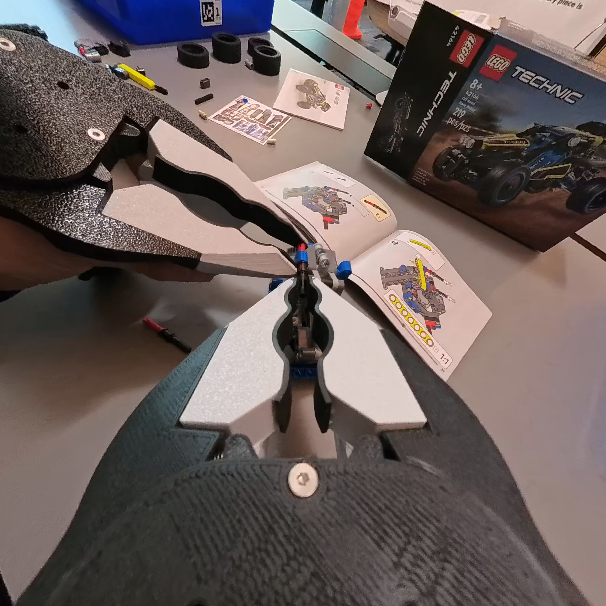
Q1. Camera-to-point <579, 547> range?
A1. About 0.168 m from the camera.

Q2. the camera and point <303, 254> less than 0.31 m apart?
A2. yes

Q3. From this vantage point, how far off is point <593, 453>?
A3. Its depth is about 0.203 m.

